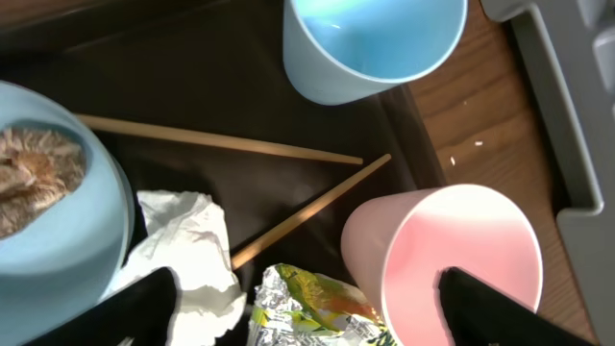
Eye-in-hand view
**To centre the large blue bowl seen at [62, 256] in a zoomed-in view, which direction should the view window pan, left or right?**
Left

**Suppose the brown tray seen at [165, 62] gets flicked horizontally so it leaves the picture as soon as possible. Does it go left or right?**
Left

